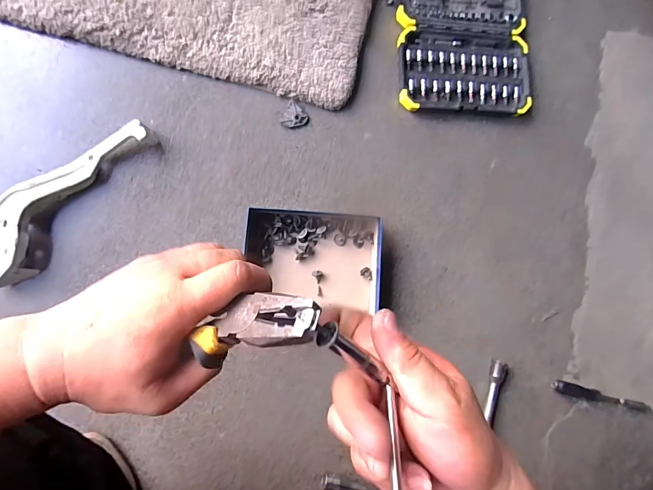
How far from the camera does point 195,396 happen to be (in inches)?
24.07

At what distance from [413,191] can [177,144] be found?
42.0cm

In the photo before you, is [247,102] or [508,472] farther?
[247,102]

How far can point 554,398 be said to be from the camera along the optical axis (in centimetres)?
69.9

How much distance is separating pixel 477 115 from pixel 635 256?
42.8 cm

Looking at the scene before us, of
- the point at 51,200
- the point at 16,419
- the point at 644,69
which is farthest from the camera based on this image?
the point at 644,69

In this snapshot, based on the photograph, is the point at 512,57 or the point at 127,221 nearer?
the point at 127,221

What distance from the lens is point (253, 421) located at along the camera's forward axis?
0.622 meters

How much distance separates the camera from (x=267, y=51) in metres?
0.644

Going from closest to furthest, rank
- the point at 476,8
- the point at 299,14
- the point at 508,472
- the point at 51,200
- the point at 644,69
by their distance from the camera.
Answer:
the point at 508,472 < the point at 51,200 < the point at 299,14 < the point at 476,8 < the point at 644,69

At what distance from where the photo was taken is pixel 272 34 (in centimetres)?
64.9

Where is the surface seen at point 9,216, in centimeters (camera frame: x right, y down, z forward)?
(-47.0, -4.3, 55.9)

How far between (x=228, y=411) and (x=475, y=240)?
519mm

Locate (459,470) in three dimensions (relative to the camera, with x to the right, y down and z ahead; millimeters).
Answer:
(74, 125, 218)

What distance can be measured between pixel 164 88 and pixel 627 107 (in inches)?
36.59

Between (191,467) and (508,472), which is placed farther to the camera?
(191,467)

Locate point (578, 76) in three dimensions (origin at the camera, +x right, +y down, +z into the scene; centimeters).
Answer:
(53.5, -36.0, 78.7)

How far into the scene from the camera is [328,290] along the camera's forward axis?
2.130ft

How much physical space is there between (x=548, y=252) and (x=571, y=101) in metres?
0.324

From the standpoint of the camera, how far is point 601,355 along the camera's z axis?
708mm

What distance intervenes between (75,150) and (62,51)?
0.552 feet

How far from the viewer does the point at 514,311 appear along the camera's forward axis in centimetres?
70.2

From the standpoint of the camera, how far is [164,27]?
0.614 m
